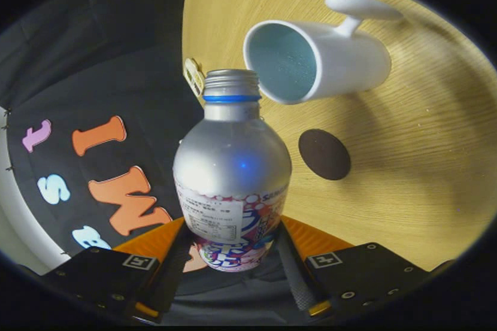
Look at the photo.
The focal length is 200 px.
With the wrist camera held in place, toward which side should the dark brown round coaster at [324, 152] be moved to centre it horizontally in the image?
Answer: Left.
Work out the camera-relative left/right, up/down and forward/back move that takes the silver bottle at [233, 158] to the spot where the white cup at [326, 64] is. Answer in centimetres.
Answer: Right: 4.6 cm, up: 5.2 cm and back: 0.6 cm.
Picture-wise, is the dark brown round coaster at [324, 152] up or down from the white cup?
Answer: Down.
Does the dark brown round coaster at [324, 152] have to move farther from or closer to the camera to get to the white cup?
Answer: Closer.
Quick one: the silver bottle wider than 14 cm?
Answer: Nope.
